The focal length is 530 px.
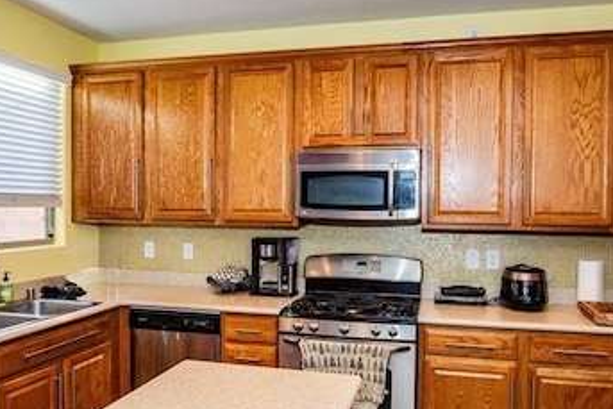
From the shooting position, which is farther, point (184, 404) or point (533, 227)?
point (533, 227)

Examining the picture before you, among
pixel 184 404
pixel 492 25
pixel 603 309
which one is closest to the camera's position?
pixel 184 404

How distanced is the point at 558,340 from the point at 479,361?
0.40 meters

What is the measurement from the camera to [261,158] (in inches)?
131

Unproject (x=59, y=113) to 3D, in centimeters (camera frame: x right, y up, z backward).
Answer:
(-165, 60, -360)

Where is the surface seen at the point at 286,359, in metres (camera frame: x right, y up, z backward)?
(-0.11, -0.86, -2.91)

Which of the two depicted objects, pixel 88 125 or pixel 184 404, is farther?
pixel 88 125

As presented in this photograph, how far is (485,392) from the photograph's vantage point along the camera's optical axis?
2.70 metres

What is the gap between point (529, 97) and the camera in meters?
2.96

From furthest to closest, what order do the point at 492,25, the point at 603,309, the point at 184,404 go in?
the point at 492,25 > the point at 603,309 > the point at 184,404

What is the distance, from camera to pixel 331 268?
3443 millimetres

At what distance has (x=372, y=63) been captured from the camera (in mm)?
3160

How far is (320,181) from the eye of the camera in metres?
3.16

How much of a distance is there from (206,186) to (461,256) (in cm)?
167

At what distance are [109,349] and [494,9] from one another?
3017 mm

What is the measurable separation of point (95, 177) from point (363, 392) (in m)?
2.25

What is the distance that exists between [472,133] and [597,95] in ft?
2.18

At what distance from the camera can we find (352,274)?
134 inches

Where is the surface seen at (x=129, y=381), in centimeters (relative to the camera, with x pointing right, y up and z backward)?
(-106, -106, -316)

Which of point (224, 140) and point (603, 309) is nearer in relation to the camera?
point (603, 309)

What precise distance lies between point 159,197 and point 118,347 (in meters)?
0.97

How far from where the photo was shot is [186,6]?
3.19m

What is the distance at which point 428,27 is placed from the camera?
3.37m
